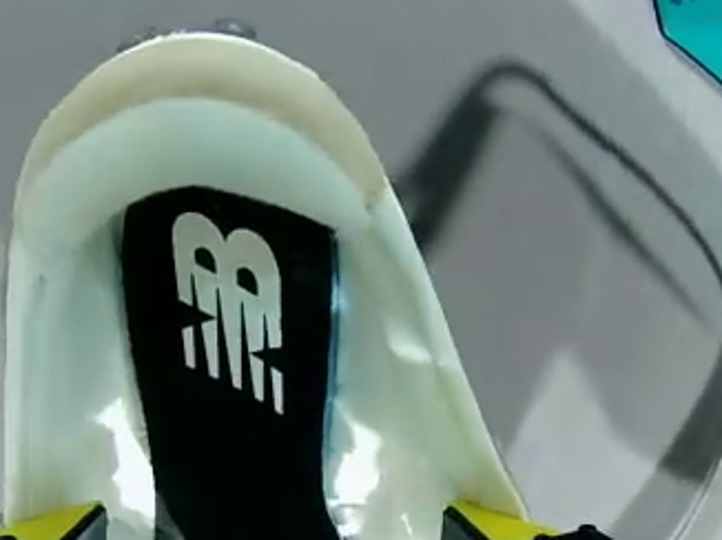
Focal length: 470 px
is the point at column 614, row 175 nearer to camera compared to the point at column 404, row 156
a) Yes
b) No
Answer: b
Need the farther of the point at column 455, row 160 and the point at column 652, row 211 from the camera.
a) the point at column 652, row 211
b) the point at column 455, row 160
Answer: a
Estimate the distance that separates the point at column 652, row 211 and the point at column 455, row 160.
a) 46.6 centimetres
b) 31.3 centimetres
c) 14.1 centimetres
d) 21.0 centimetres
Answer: c
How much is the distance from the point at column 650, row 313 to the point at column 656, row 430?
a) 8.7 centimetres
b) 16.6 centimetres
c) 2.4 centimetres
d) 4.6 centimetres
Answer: a
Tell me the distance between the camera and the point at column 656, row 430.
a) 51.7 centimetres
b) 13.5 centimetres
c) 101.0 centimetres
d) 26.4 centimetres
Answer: d
